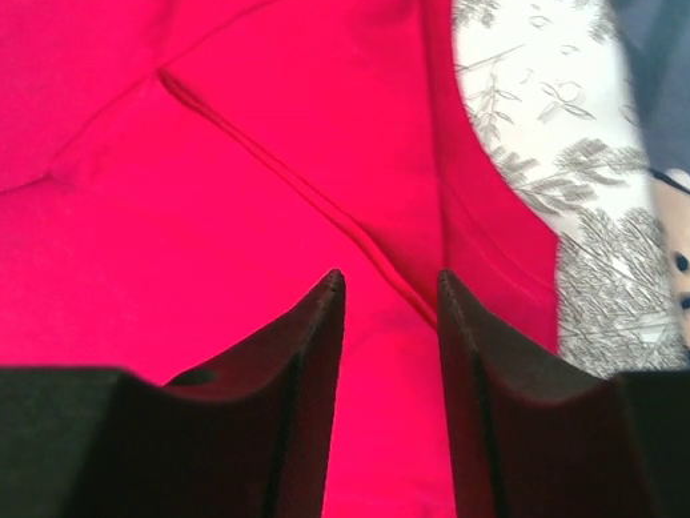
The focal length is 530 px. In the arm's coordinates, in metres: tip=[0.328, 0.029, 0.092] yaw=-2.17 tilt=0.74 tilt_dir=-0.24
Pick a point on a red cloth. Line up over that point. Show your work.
Red cloth: pixel (217, 116)
Where the gripper would land: (449, 224)
Offset right in the picture ≈ -0.111 m
Offset up in the picture ≈ 0.045 m
Picture right, in the arm's axes = (cos(yaw), sin(yaw)) = (cos(-2.17), sin(-2.17)) = (-0.564, -0.826)
Picture up, in the arm's axes = (-sin(yaw), cos(yaw)) = (0.826, -0.564)
Move = offset right × picture right + offset up × picture up = -0.111 × (-0.564, -0.826) + 0.045 × (0.826, -0.564) = (0.100, 0.066) m
Target = tip + move = (0.328, 0.029) + (0.100, 0.066) = (0.428, 0.095) m
Length of the move = √(0.100² + 0.066²) = 0.120 m
Lined up already (within 0.02 m)? 0.120 ≥ 0.02, so no
